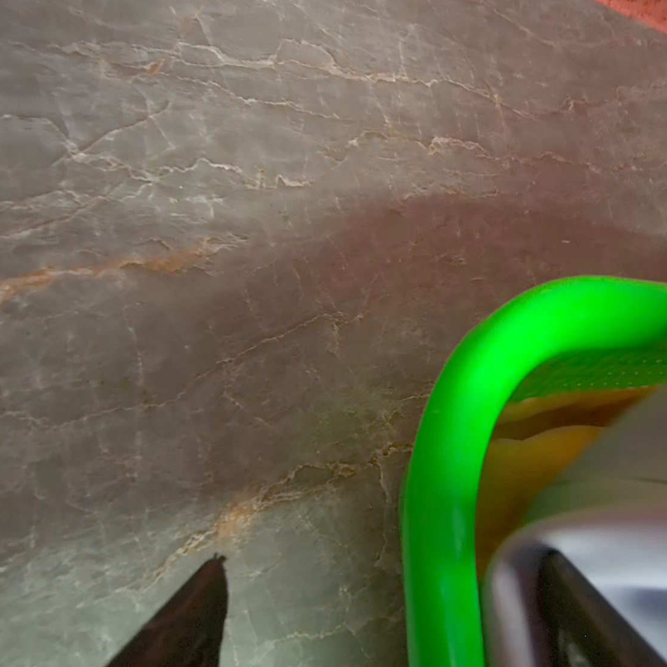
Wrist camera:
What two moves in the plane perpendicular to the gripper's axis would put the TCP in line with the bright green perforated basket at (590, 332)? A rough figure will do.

6 centimetres to the right, 4 centimetres up

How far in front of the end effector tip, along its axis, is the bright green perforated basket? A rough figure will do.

approximately 4 centimetres

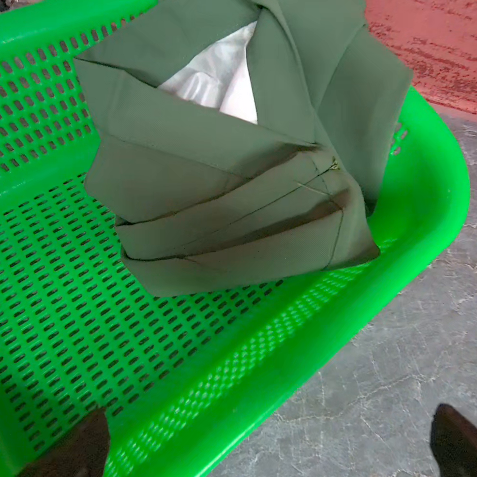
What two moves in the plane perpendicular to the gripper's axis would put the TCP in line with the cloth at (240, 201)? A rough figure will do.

2 centimetres to the left, 2 centimetres up

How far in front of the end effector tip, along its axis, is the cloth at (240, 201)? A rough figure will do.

approximately 13 centimetres

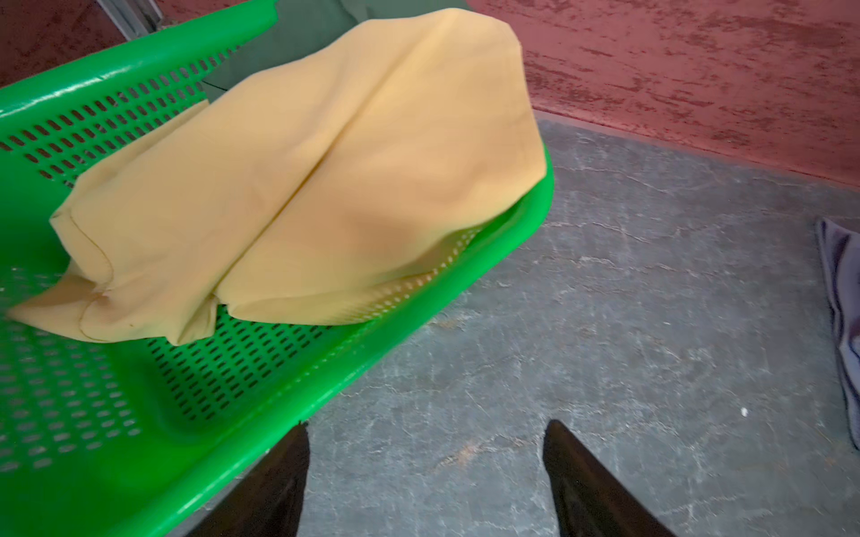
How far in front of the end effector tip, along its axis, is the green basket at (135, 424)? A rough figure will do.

approximately 8 centimetres

